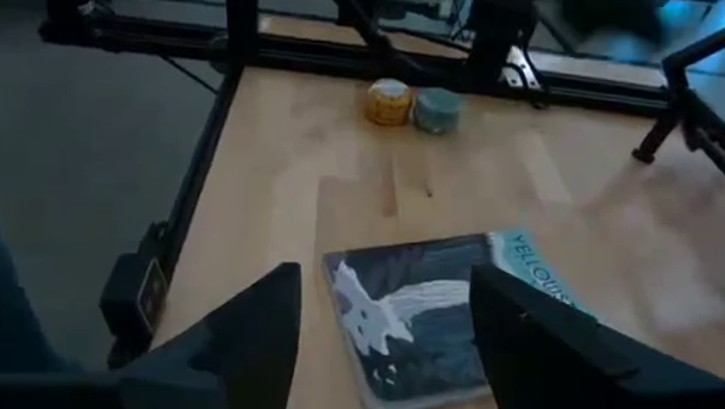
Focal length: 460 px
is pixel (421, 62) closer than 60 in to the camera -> yes
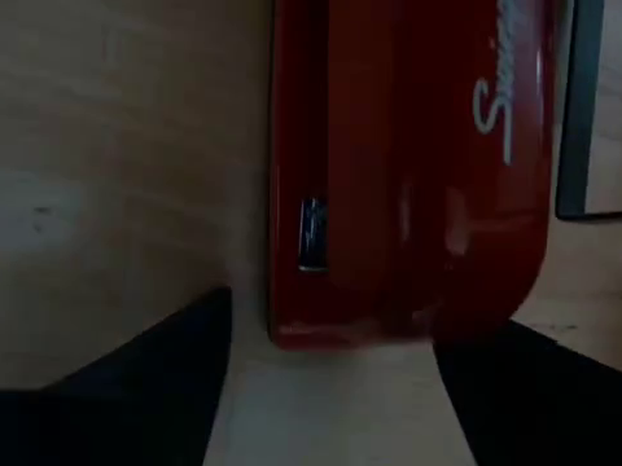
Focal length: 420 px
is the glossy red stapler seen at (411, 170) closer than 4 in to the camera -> yes
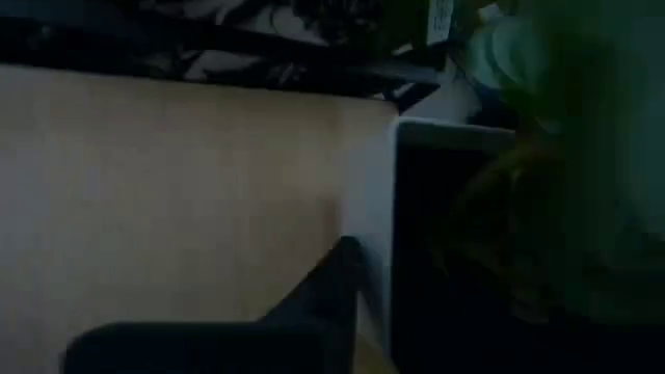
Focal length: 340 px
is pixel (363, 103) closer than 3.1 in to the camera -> no
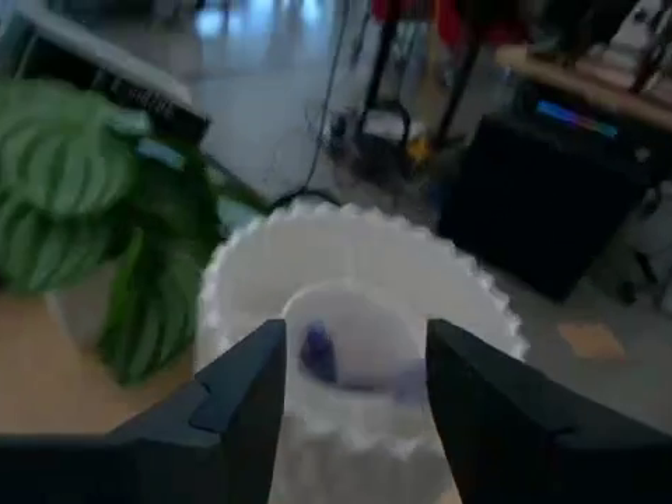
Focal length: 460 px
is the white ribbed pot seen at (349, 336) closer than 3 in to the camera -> no
